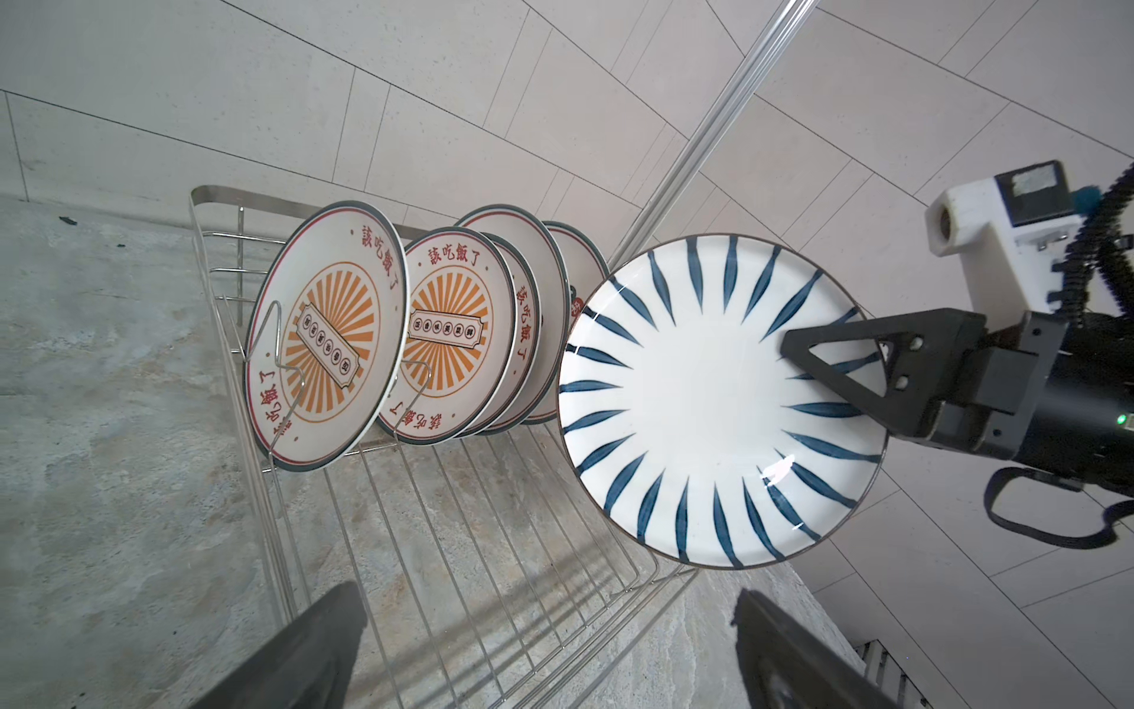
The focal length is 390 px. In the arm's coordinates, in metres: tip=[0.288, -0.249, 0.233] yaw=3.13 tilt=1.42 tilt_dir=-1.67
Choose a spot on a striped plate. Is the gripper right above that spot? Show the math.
Striped plate: at (718, 399)
Where the gripper would land: below the image
Error right in the image ≈ 0.142 m
Error up in the image ≈ 0.163 m
Image right, in the arm's axes = (cos(yaw), sin(yaw)) = (cos(3.13), sin(3.13)) = (-1.000, 0.012)
Image up, in the arm's axes = (-sin(yaw), cos(yaw)) = (-0.012, -1.000)
Move = error right × image right + error up × image up = 0.142 × (-1.000, 0.012) + 0.163 × (-0.012, -1.000) = (-0.144, -0.161) m
Goal = tip + move = (0.288, -0.249) + (-0.144, -0.161) = (0.144, -0.410) m
Length of the move = √((-0.144)² + (-0.161)²) = 0.216 m
Lined up (within 0.02 m)? 0.216 ≥ 0.02, so no
